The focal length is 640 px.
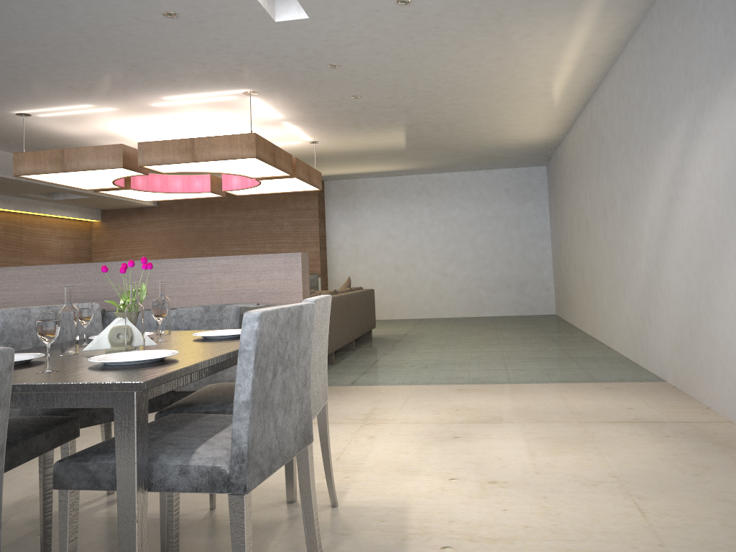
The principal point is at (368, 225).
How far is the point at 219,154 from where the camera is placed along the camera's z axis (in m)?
5.71

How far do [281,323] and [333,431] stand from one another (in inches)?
81.5

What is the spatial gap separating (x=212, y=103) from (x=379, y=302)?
5.88m

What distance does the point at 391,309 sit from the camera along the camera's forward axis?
1106cm

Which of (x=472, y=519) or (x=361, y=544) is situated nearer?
(x=361, y=544)

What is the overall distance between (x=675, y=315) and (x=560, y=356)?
1.77m

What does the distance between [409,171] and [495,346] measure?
467 centimetres

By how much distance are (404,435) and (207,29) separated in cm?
288

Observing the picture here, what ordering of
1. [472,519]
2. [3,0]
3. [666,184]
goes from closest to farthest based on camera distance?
[472,519]
[3,0]
[666,184]

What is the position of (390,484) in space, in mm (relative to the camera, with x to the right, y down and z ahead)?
(89, 1014, 2489)

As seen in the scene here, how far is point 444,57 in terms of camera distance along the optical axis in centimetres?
502

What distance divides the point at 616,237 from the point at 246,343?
4969 millimetres

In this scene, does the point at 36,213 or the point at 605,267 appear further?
the point at 36,213

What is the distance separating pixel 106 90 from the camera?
5490mm

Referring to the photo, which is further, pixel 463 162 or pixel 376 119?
pixel 463 162

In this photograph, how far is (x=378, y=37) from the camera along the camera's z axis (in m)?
4.53

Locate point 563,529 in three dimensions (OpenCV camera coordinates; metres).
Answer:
(0.61, 0.96, 2.00)

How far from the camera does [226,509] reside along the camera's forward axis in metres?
2.30

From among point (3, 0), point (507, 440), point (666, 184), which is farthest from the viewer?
point (666, 184)

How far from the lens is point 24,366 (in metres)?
1.59

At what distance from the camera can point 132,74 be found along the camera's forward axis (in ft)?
16.7

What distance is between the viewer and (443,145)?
8599 mm

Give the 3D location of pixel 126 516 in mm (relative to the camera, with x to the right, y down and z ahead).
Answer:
(-489, 588, 1286)
